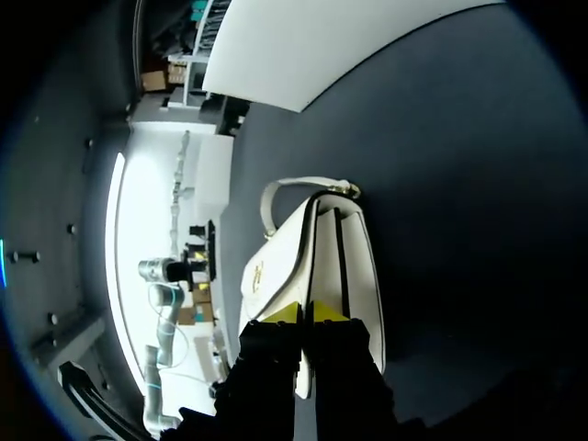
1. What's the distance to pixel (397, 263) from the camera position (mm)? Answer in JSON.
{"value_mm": 123}
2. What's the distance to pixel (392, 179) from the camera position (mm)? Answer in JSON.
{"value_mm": 128}
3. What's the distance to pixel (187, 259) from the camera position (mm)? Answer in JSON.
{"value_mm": 579}
